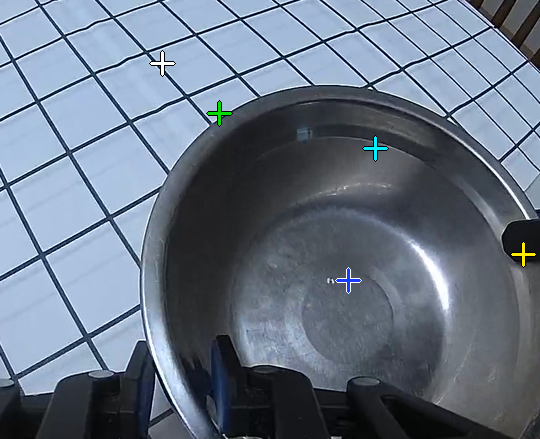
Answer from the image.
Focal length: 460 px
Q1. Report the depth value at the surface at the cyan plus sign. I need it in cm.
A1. ~21.3 centimetres

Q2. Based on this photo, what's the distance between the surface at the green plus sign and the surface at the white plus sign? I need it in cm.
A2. ~5.4 centimetres

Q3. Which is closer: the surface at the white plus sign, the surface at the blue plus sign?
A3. the surface at the blue plus sign

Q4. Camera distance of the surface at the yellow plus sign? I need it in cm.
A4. ~18.6 centimetres

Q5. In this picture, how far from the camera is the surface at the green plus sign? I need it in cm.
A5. ~26.0 centimetres

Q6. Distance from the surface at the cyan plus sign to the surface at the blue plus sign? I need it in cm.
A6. ~6.3 centimetres

